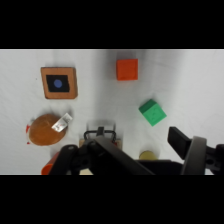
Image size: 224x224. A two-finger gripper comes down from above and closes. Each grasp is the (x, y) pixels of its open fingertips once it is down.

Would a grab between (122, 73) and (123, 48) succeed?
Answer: No

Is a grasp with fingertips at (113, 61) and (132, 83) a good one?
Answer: Yes

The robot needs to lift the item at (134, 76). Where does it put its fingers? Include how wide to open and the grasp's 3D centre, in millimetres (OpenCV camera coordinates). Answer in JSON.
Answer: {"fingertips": [[113, 71], [139, 69]], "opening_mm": 78, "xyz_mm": [41, -128, 361]}

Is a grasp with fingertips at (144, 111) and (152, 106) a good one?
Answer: No

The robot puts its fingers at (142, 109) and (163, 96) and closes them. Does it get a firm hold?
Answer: No

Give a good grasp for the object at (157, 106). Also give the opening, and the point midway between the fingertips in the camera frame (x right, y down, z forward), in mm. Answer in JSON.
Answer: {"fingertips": [[141, 119], [160, 104]], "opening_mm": 78, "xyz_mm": [129, -5, 404]}

